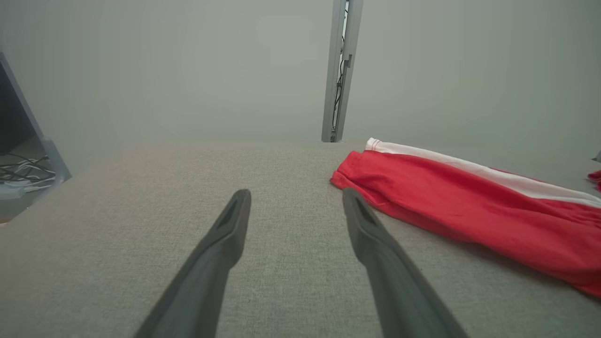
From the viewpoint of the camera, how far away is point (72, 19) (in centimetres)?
57.0

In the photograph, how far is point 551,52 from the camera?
23.61 inches

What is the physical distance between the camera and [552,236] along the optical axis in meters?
0.200

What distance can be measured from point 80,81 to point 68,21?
0.529 ft

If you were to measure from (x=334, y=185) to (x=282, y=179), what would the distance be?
0.071 m

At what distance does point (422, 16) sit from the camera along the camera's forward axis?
1.901 ft

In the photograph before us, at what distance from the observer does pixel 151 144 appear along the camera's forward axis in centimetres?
43.0

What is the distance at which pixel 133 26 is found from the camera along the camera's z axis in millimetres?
586

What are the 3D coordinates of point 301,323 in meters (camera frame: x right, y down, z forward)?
(0.002, 0.113, 0.162)

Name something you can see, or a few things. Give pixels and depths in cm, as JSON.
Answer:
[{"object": "shorts", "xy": [469, 197], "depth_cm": 26.2}]

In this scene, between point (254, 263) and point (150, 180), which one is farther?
point (150, 180)

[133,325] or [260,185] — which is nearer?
[133,325]

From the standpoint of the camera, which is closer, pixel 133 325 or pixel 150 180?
pixel 133 325

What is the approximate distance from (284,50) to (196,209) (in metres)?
0.510

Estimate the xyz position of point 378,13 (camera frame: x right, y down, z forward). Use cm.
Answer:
(20.5, -38.4, 58.0)

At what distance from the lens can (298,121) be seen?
28.29 inches

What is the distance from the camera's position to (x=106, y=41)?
60.2 cm

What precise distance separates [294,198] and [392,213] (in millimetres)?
111
